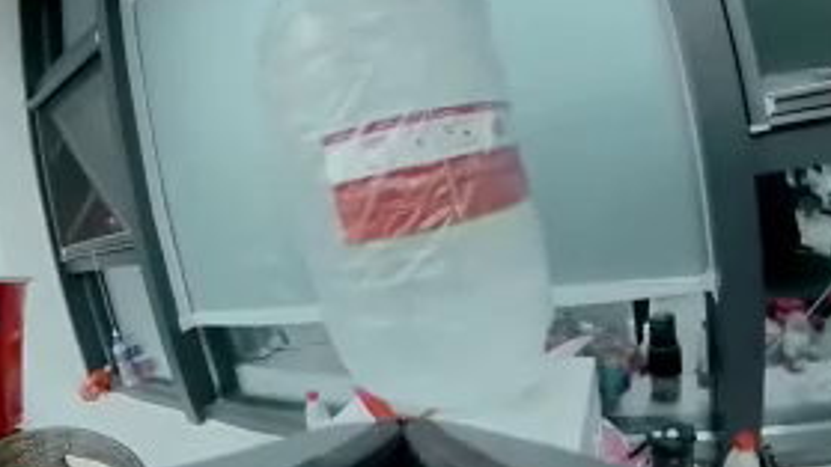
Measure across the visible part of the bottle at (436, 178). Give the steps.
Real size ≈ 21.8 cm
Edge pixels: (295, 213), (518, 159)
Apparent size = √((518 − 295)² + (213 − 159)²) = 229 px
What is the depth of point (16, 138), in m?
1.833
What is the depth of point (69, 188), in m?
1.939
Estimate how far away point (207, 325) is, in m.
1.600
